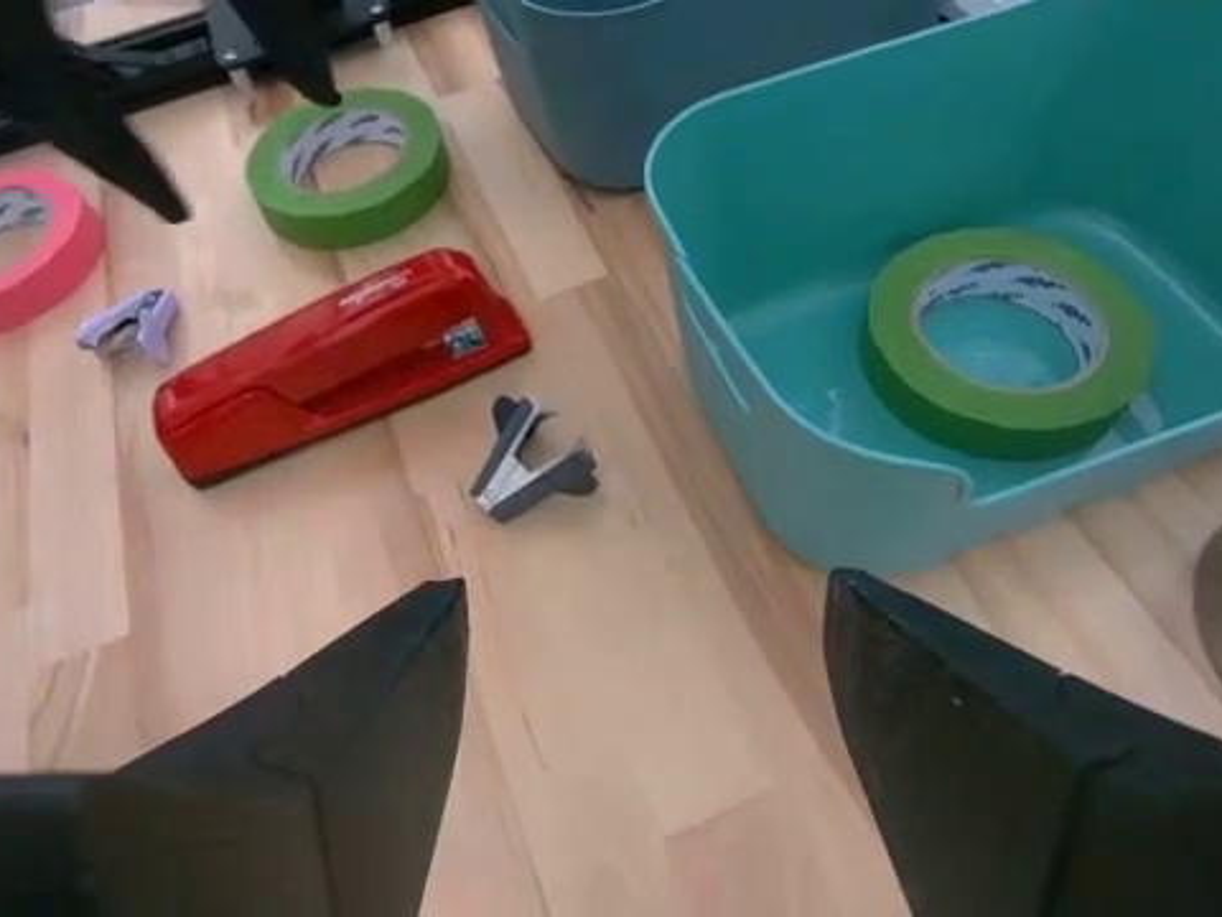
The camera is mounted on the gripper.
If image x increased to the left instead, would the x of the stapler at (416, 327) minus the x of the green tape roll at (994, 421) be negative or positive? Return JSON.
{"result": "positive"}
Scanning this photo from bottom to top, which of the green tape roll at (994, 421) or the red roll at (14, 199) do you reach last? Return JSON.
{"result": "the red roll"}
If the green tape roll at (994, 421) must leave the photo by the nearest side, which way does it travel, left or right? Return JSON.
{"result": "right"}
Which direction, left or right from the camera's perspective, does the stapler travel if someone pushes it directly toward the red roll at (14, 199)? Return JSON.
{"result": "left"}
